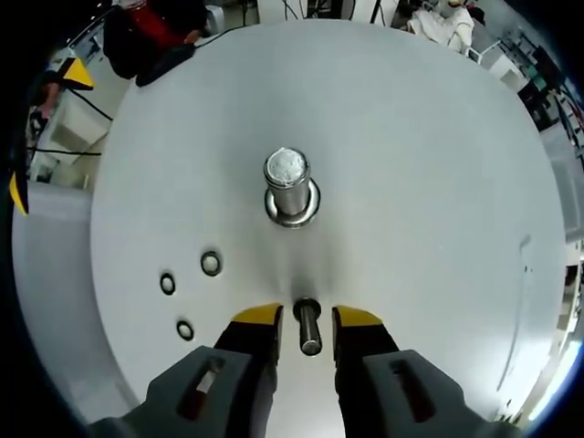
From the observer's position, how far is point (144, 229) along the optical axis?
0.444ft

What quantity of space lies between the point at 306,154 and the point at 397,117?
103 mm

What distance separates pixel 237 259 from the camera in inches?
5.18

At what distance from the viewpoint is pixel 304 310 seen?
117 millimetres

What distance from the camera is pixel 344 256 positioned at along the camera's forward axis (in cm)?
13.2

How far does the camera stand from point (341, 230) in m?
0.13

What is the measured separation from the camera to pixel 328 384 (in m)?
0.12

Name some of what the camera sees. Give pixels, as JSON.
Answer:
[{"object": "small bolt", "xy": [308, 328]}]

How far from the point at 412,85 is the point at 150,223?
1.052 feet

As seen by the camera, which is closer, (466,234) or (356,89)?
(466,234)

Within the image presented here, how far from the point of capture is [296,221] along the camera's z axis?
11.7cm

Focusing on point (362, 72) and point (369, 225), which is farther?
point (362, 72)

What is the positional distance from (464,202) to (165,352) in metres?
0.32

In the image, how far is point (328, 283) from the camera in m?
0.13

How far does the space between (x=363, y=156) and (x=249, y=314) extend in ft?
0.45

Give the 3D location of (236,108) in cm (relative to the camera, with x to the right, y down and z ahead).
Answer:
(-5.9, -10.8, 15.2)

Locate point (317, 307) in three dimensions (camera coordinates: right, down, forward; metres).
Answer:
(0.012, 0.058, 0.125)

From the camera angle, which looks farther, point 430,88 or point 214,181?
point 430,88
